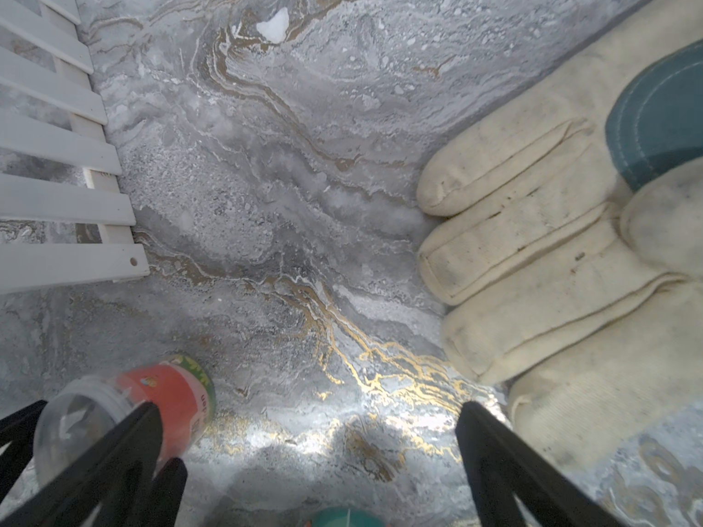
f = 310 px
Query: Work out how the tool tip must move in its own frame to touch the cream fabric glove near column 553, row 242.
Result: 10.8 centimeters right, 2.7 centimeters up and 6.3 centimeters forward.
